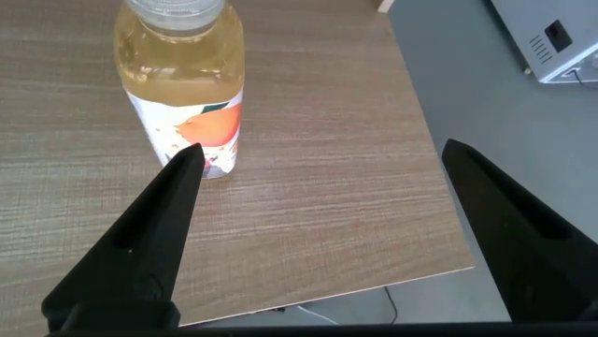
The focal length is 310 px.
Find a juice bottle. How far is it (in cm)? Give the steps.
Pixel: (182, 84)
Edge pixels: (124, 89), (242, 89)
Size in pixels = 242 − 124 = 118 px
True size ≈ 5.8 cm
Distance = focal length × true size ÷ size in pixels = 310 × 5.8 ÷ 118 = 15.2 cm
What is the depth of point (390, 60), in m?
0.384
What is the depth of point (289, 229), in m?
0.276
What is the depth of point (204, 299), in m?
0.238
